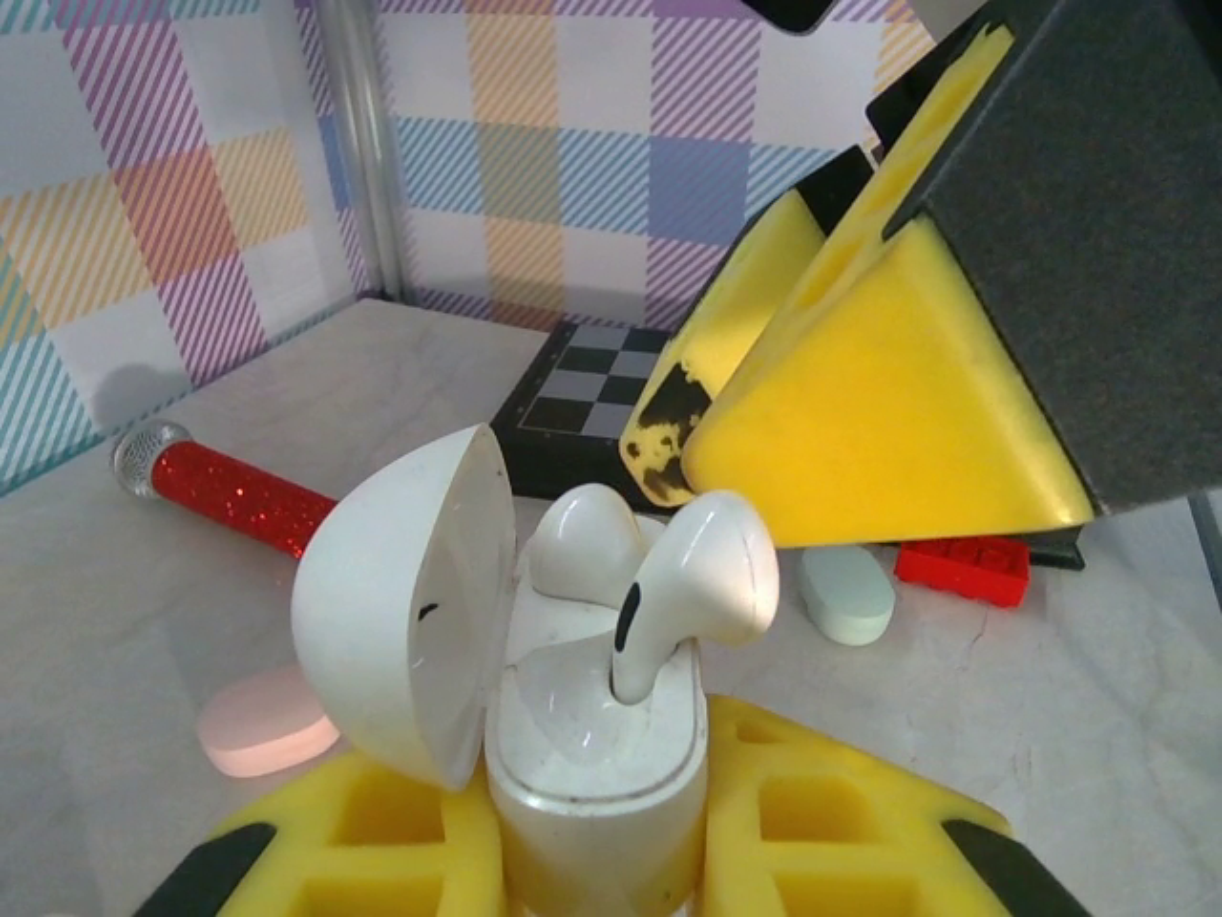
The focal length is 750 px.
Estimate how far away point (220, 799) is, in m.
0.312
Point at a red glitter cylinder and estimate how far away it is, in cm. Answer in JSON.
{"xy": [222, 488], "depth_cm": 43.5}
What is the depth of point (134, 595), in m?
0.413
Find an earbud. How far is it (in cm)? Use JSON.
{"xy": [707, 581], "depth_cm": 6.6}
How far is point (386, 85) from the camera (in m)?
0.714
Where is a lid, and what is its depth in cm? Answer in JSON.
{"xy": [401, 591], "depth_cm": 6.1}
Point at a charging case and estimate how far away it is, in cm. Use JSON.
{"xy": [434, 658], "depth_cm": 6.4}
